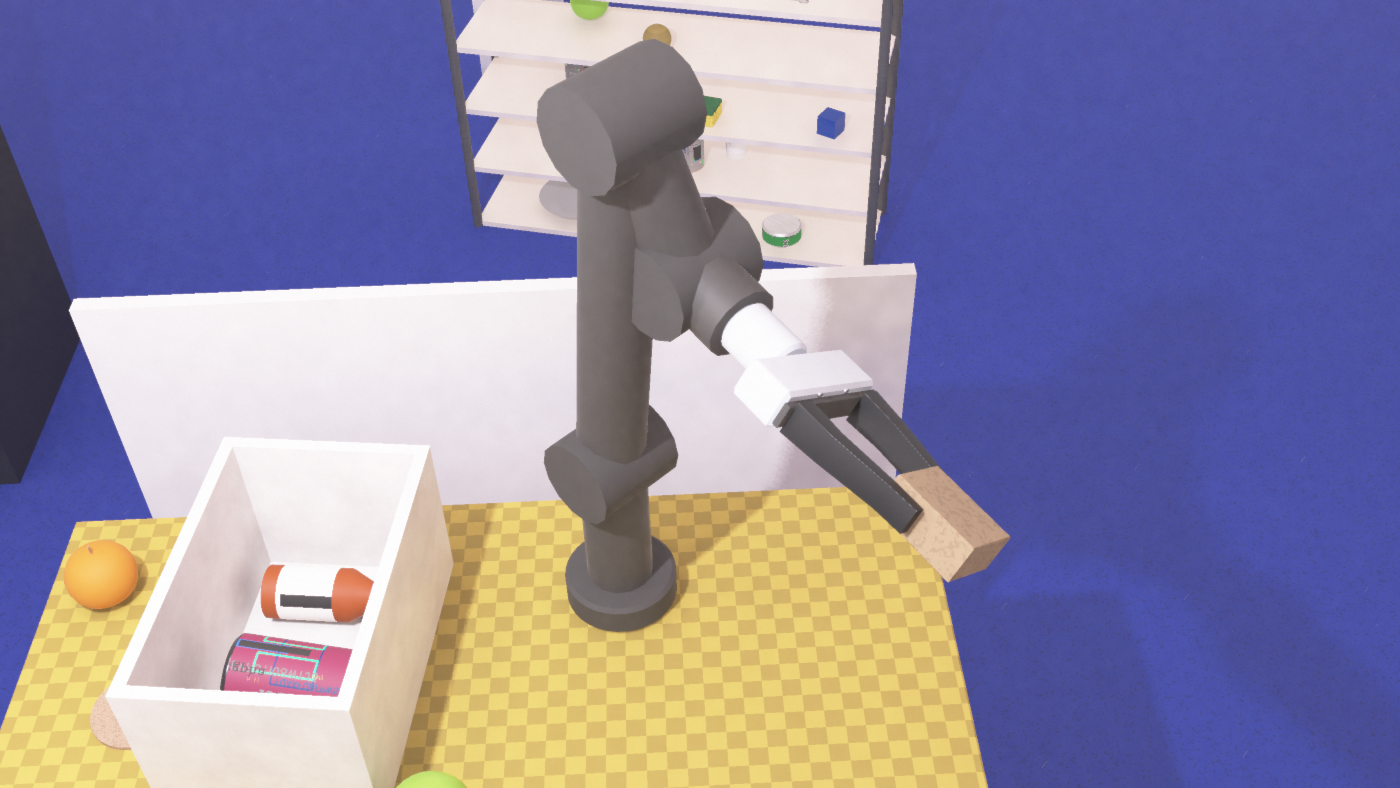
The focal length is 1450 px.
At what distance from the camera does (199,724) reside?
3.882 feet

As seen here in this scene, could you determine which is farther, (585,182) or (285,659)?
(285,659)

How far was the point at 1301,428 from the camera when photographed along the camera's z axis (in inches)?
105.23

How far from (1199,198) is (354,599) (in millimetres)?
2402

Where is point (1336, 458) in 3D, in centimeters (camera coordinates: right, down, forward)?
(114.8, 11.6, 261.4)

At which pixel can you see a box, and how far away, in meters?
[950, 525], 0.987 meters

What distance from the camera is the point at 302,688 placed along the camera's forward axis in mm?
1259

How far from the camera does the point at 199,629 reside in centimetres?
131.8

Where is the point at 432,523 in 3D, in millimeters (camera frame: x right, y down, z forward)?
(-257, 125, 1395)

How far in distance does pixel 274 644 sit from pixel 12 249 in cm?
168.2

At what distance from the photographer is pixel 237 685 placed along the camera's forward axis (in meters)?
1.26

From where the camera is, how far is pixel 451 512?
1.54m

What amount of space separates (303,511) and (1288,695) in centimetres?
157.1

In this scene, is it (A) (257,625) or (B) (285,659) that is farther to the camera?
(A) (257,625)

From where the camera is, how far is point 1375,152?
3335 millimetres

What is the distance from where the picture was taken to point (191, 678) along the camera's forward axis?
1.30 meters

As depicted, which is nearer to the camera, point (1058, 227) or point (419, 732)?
point (419, 732)

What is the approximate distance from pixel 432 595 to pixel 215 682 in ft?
0.70
